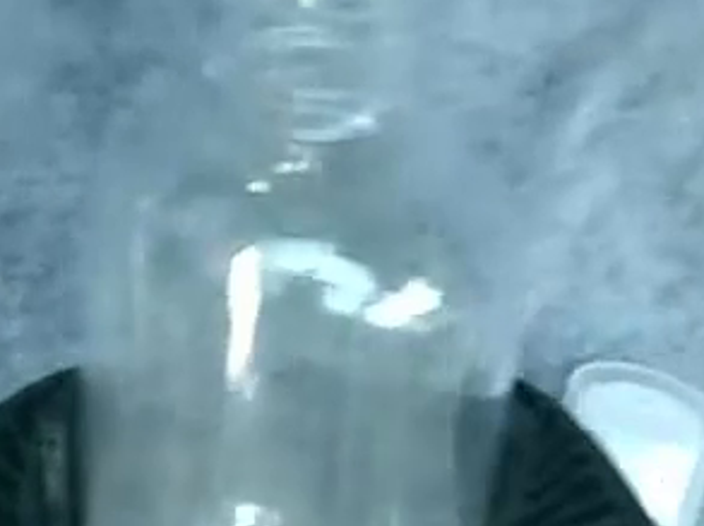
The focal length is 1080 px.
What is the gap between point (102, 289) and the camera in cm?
11.1

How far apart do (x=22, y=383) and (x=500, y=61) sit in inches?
2.47

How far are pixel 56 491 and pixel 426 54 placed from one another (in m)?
0.056

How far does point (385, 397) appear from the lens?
0.386 ft

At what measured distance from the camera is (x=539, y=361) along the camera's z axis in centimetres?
12.2

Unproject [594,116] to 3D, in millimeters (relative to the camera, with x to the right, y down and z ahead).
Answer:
(25, -15, 113)

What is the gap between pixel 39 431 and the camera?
0.107m

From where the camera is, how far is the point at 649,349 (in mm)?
128

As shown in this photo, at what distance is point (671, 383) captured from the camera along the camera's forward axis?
0.427ft

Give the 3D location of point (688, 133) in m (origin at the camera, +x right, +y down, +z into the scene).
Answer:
(0.034, -0.013, 0.115)

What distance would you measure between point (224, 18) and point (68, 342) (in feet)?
0.127

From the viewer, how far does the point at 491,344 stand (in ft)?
0.386

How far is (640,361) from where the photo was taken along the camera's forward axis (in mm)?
129
